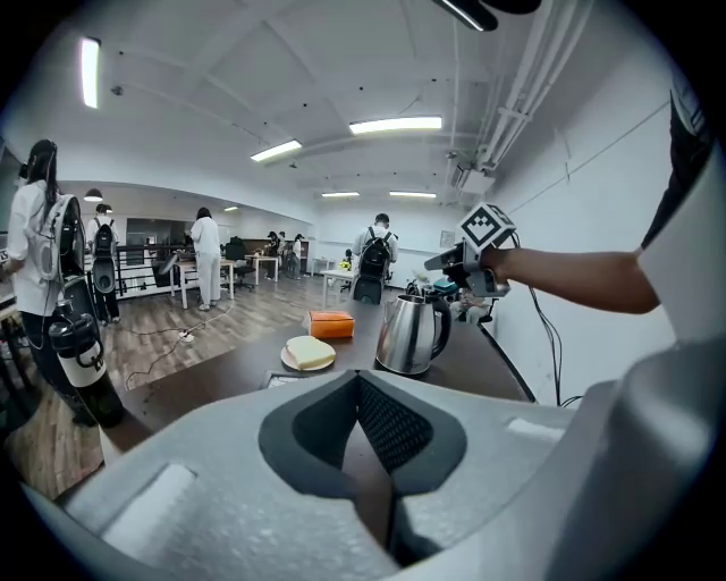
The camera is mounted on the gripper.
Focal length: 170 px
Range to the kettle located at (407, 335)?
0.400m

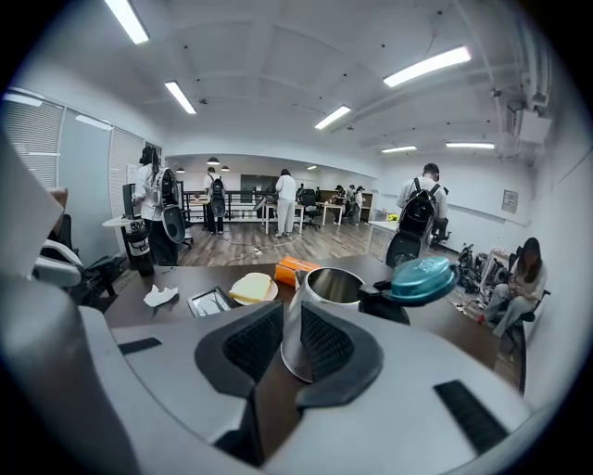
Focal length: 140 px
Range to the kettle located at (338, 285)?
0.234m

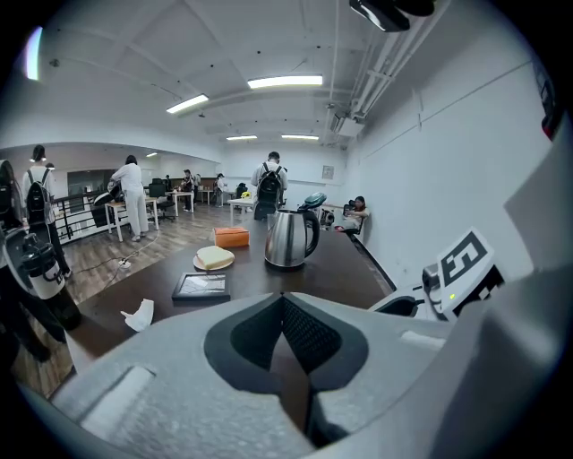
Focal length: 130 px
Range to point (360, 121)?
2.326m

